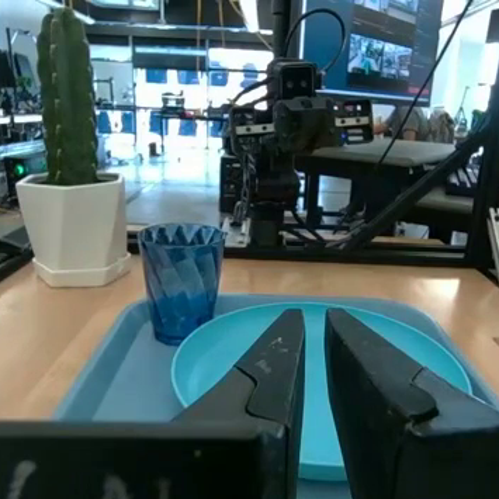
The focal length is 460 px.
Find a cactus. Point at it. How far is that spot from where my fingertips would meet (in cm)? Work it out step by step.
Where the fingertips would meet: pixel (316, 336), depth: about 11.0 cm
Cactus: pixel (63, 49), depth: about 55.3 cm
Ahead = object depth - fingertip depth = 55.3 - 11.0 = 44.3 cm
Right of the fingertips: about -26.8 cm
Down from the fingertips: about -27.3 cm
Straight-line distance = sqrt(ahead^2 + right^2 + down^2) = sqrt(44.3^2 + (-26.8)^2 + (-27.3)^2) = 58.5 cm
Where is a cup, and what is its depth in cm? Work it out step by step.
Location: (184, 255)
Opposite edges: (146, 284), (218, 284)
Size in pixels = 218 - 146 = 72 px
Real size: about 7.1 cm
Depth = focal length * real size / size in pixels = 460 * 7.1 / 72 = 45.4 cm
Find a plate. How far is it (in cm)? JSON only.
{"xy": [219, 342], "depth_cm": 43.4}
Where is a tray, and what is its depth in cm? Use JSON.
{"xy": [122, 392], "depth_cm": 38.9}
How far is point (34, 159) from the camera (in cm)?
478.8
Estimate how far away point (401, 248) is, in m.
0.832
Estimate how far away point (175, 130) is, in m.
5.265
